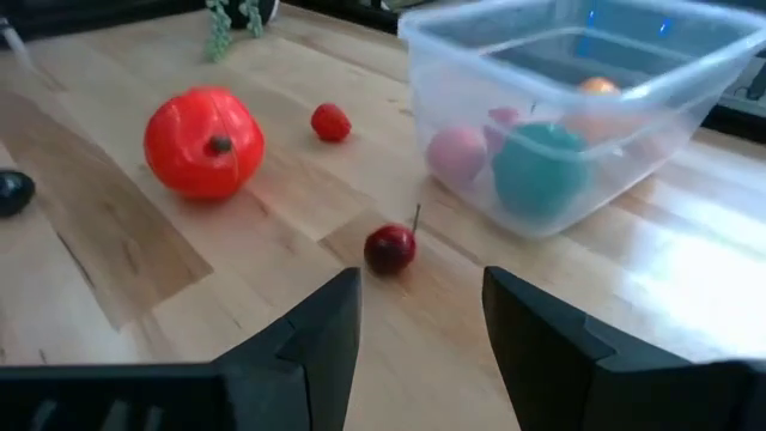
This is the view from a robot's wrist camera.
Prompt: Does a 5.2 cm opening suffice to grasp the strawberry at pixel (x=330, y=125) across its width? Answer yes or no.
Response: yes

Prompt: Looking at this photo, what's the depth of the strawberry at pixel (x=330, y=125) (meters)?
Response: Roughly 0.258 m.

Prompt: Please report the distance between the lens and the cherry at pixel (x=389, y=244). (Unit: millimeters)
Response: 168 mm, roughly.

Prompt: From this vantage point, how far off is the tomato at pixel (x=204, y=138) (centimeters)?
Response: Estimated at 18.9 cm.

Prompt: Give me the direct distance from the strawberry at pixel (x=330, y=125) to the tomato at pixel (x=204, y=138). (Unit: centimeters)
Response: Close to 8.9 cm.

